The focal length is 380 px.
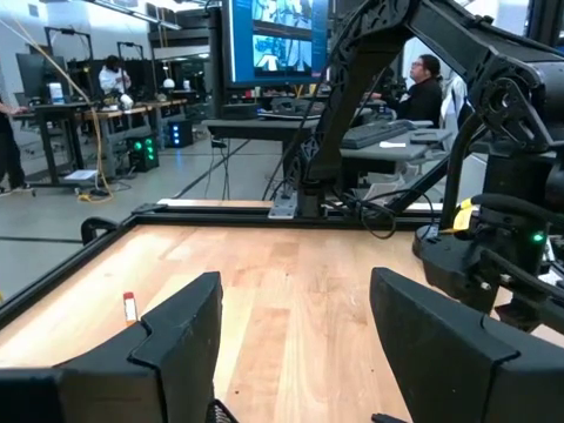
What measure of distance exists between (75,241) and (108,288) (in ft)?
8.62

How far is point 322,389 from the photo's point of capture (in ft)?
1.16

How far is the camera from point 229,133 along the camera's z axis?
4.479ft

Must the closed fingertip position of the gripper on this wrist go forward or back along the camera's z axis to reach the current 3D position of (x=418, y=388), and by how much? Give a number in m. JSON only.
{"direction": "back", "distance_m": 0.028}

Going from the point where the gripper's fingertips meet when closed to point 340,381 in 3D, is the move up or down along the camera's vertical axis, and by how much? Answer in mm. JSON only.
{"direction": "down", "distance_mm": 142}

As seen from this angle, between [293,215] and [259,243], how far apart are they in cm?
11.0

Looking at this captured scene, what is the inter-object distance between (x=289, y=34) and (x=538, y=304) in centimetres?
139.5

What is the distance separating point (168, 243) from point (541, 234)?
55.7 cm

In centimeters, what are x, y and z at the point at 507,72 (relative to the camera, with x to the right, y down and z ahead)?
(17.9, -11.1, 31.4)

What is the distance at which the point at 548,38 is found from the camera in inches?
23.91

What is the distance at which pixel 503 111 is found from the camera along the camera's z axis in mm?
313

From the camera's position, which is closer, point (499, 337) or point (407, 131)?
point (499, 337)

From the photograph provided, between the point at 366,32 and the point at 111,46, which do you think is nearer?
the point at 366,32

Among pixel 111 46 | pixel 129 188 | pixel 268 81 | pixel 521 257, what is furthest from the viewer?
pixel 111 46

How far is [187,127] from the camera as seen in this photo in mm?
5523

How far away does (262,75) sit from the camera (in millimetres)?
1390

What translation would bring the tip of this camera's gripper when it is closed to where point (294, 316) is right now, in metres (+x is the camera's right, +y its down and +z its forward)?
(0.011, 0.108, 0.356)

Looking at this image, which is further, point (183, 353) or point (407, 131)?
point (407, 131)

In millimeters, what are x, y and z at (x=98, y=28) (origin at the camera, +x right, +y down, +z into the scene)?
(-2535, -2516, 5066)

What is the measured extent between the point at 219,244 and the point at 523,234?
472 mm

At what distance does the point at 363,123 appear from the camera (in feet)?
4.83

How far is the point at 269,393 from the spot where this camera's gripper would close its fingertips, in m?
0.28

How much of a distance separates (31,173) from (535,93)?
5445mm

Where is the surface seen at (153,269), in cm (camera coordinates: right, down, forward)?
(-20.5, 9.2, 58.9)

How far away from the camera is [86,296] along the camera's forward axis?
513mm

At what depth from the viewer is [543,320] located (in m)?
0.30

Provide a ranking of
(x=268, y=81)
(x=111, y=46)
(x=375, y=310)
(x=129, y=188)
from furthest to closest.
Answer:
(x=111, y=46)
(x=129, y=188)
(x=268, y=81)
(x=375, y=310)
